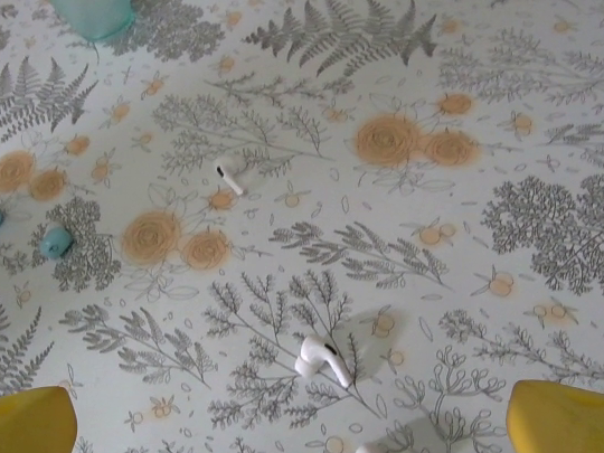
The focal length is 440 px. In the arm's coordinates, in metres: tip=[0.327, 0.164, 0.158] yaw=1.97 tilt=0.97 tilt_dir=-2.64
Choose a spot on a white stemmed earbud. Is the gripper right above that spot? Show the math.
White stemmed earbud: pixel (224, 167)
Spot straight below the gripper: (336, 451)
Offset right in the picture ~ -0.061 m
Offset up in the picture ~ 0.174 m
Picture right, in the arm's axes = (cos(yaw), sin(yaw)) = (cos(1.97), sin(1.97)) = (-0.389, 0.921)
Picture up, in the arm's axes = (-sin(yaw), cos(yaw)) = (-0.921, -0.389)
Move = offset right * picture right + offset up * picture up = -0.061 * (-0.389, 0.921) + 0.174 * (-0.921, -0.389) = (-0.137, -0.124) m
Goal = tip + move = (0.327, 0.164) + (-0.137, -0.124) = (0.190, 0.040) m
Distance to move = sqrt((-0.137)**2 + (-0.124)**2) = 0.185 m
Lined up (within 0.02 m)? 0.185 >= 0.02, so no
